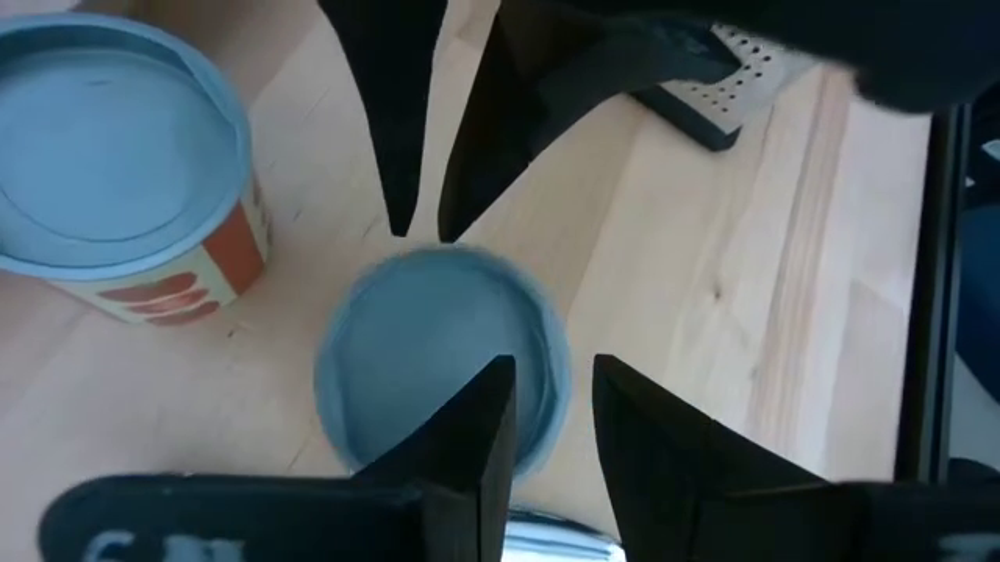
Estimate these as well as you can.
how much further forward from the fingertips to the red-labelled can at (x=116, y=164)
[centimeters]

2.6 cm.

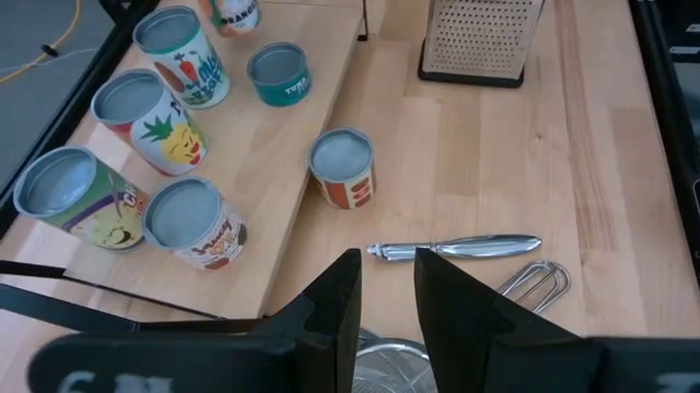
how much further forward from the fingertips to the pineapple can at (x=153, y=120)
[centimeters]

20.5 cm.

